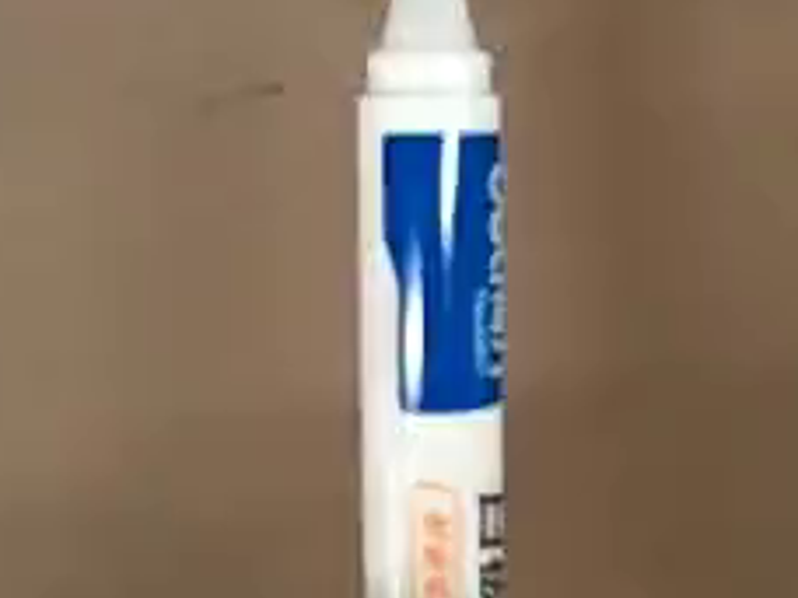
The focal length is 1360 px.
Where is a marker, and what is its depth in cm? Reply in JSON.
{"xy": [432, 316], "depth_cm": 13.5}
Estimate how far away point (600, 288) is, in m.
0.204
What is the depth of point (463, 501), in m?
0.139
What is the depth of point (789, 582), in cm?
22.0
